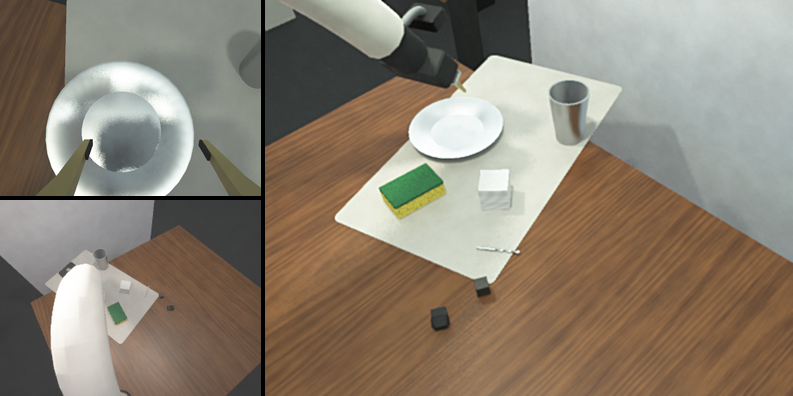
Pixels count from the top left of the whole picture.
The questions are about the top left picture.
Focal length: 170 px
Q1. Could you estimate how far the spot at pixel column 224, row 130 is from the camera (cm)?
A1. 24.2 centimeters

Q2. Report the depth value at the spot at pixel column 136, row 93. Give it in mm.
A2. 238 millimeters

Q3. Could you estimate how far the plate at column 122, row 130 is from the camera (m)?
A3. 0.226 meters

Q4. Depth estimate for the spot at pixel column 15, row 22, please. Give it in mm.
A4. 251 millimeters

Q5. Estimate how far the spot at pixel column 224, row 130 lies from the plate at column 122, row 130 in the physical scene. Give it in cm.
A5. 14.3 centimeters

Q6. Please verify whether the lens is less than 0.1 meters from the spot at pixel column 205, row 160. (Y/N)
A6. N

